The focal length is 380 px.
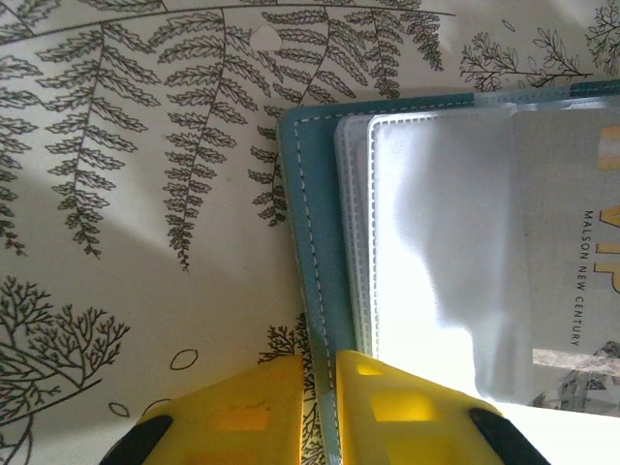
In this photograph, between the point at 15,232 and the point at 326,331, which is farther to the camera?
the point at 326,331

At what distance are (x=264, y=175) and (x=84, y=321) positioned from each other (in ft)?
0.160

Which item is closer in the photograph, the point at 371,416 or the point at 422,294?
the point at 371,416

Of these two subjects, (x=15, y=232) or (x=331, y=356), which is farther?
(x=331, y=356)

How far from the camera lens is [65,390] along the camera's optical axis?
0.076 meters

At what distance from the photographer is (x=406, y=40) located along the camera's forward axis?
100mm

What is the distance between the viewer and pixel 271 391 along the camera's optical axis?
7.2 cm

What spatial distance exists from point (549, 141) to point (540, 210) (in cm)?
1.9

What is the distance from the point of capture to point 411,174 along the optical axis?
91 mm

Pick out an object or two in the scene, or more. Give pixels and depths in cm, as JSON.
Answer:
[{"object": "worktop", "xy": [145, 194], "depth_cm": 7.9}, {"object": "teal pouch", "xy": [308, 242], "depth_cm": 8.9}, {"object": "pale printed card", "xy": [581, 262], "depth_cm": 10.4}]

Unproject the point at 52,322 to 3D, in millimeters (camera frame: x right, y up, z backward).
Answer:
(-52, -18, -74)

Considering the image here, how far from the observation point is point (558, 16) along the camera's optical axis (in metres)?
0.122

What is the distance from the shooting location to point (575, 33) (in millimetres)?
126

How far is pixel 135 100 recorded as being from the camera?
3.02 inches

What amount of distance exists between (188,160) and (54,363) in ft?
0.162

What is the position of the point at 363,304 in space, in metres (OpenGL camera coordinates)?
(0.012, -0.018, -0.093)

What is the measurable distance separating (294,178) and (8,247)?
0.057 metres

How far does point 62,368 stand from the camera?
2.98 inches
